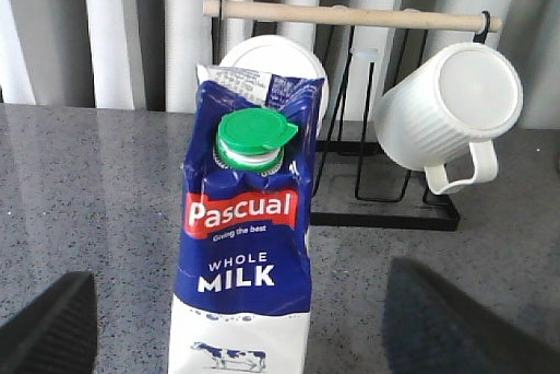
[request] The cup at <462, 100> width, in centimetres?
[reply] Something like 11.1 cm.
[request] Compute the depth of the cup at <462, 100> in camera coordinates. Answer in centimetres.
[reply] About 38.9 cm.
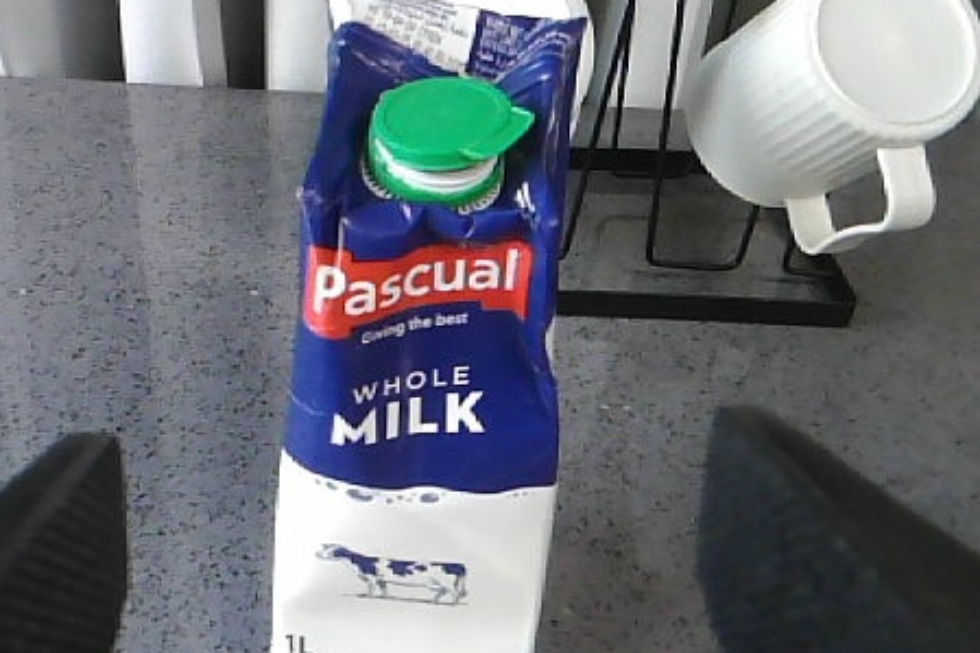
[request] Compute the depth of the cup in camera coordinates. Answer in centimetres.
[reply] About 38.4 cm.
